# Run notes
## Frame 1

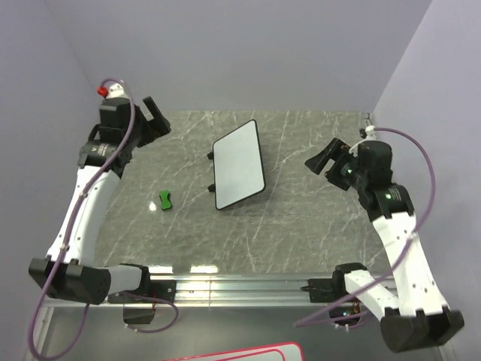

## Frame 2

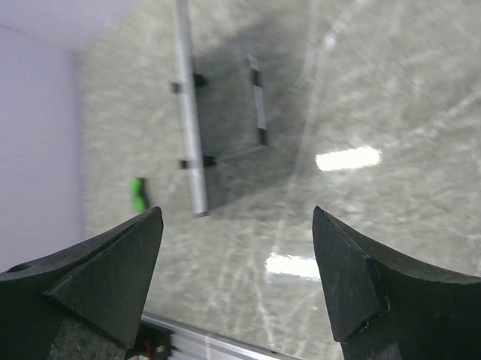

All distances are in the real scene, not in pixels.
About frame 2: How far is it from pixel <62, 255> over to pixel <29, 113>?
Approx. 0.879m
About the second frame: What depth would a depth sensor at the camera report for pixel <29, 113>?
Approx. 0.770m
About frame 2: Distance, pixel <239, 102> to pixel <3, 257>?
Approx. 0.683m
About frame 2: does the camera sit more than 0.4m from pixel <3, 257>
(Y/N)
Y
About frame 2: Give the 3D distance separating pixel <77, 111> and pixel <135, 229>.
Approx. 0.894m
